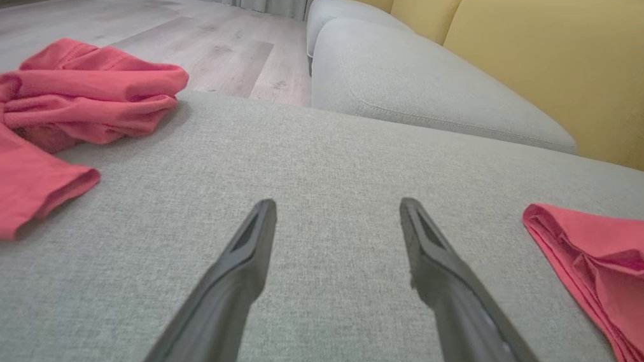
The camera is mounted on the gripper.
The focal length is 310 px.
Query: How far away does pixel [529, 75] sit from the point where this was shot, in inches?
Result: approximately 35.6in
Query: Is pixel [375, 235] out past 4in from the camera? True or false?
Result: true
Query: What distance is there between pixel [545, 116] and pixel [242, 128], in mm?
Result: approximately 753mm
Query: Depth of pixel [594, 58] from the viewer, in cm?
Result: approximately 69.9cm
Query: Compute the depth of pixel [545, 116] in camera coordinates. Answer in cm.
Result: approximately 71.9cm
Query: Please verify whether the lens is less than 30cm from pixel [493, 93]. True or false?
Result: false
